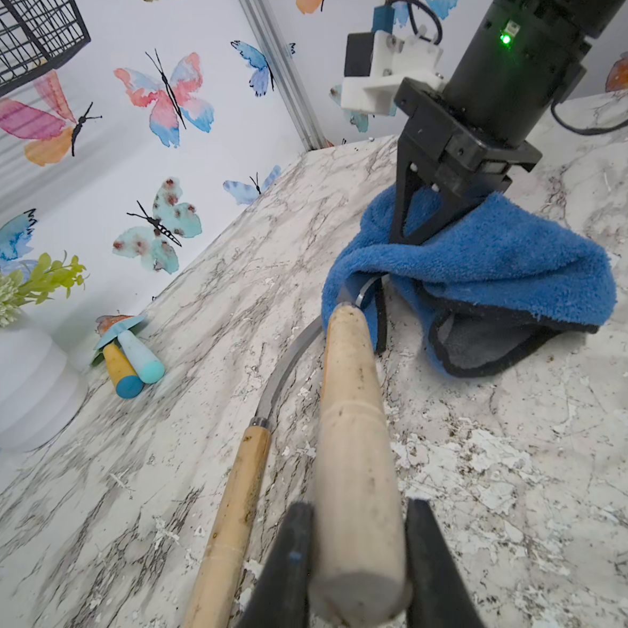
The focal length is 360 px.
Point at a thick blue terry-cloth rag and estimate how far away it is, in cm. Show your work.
Pixel: (506, 280)
Edge pixels: (352, 240), (597, 328)
Span in the image = √((597 - 352)² + (328 - 240)²) = 260 px
Real span ≈ 17.0 cm
Distance = focal length × real span / span in the image = 360 × 17.0 / 260 = 23.5 cm
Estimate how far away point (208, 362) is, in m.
0.375
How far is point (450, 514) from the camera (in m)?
0.195
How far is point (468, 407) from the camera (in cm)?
23.2
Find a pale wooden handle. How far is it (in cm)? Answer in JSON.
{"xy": [211, 600], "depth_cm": 19.5}
